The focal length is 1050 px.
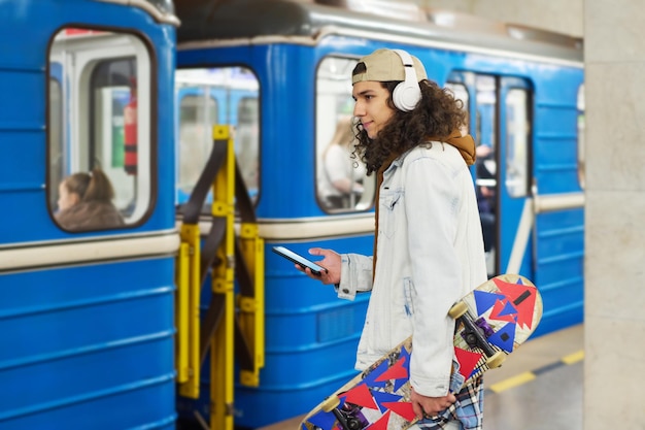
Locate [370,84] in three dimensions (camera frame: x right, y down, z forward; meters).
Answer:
(0.13, -0.35, 2.82)

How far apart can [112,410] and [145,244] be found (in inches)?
28.8

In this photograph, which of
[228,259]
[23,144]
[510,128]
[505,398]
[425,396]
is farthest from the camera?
[510,128]

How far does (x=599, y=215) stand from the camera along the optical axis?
445 centimetres

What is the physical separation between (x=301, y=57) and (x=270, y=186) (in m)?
0.71

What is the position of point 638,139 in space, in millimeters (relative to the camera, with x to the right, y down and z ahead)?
(1324, -315, 4383)

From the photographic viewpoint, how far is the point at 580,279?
8.77 m

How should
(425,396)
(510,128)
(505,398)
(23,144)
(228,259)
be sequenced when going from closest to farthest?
(425,396)
(23,144)
(228,259)
(505,398)
(510,128)

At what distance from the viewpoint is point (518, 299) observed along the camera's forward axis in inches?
106

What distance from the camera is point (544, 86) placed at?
27.0 feet

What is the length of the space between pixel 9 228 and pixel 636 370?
263 cm

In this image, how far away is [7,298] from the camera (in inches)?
159

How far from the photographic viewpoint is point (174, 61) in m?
4.83

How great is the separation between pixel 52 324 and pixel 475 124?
3885 mm

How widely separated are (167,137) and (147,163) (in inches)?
6.1

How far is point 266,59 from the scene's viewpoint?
5.61 metres

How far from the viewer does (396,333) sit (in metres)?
2.75

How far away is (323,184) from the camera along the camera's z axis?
19.6 feet

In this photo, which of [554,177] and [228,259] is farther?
[554,177]

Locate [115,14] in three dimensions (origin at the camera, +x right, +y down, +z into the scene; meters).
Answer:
(-0.89, -0.86, 4.52)

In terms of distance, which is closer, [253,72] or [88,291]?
[88,291]

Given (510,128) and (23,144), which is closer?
(23,144)

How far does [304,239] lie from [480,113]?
2.43 m
